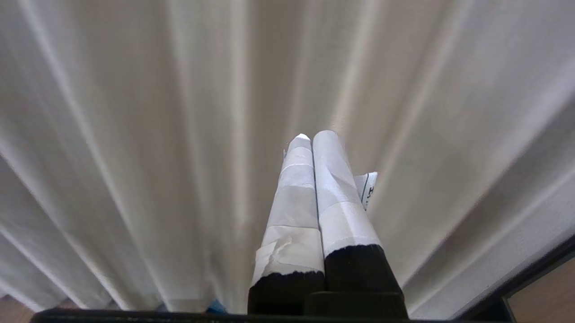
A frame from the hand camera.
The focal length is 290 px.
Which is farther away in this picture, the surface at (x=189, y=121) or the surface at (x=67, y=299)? surface at (x=67, y=299)
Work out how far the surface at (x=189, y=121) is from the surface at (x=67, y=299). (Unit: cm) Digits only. 90.4
